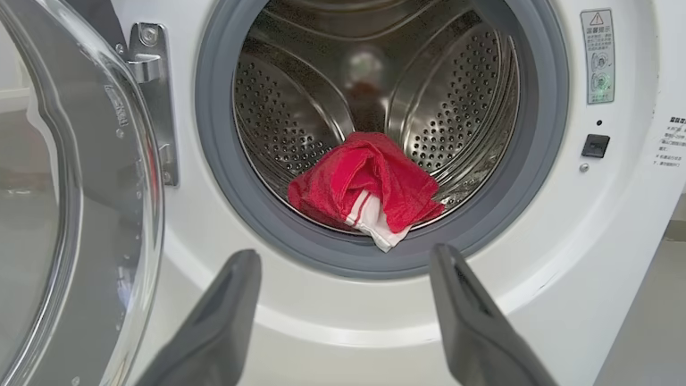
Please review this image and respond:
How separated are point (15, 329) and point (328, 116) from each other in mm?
486

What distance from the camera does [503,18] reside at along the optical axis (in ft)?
1.187

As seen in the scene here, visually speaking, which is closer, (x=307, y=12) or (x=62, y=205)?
(x=62, y=205)

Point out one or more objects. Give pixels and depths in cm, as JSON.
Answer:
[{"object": "clothes", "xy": [362, 183], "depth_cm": 48.4}]

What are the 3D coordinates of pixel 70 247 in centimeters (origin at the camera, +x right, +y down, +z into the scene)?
(-16.7, 3.3, 26.9)

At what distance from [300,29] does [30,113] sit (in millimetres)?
433

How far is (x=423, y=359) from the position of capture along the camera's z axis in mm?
466

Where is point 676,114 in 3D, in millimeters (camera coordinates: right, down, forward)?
(286, -67, 355)

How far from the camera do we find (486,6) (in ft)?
1.208

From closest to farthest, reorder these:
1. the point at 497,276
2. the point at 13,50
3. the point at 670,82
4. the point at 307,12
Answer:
1. the point at 13,50
2. the point at 670,82
3. the point at 497,276
4. the point at 307,12

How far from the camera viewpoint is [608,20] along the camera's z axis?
1.104 feet

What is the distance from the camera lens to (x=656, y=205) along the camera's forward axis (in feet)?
1.283

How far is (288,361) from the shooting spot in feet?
1.526

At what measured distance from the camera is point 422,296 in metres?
0.455

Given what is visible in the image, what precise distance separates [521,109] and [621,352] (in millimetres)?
623

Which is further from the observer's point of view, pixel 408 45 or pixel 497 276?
pixel 408 45

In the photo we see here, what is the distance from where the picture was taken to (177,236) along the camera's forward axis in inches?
16.24

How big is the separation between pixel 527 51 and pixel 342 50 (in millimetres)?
320
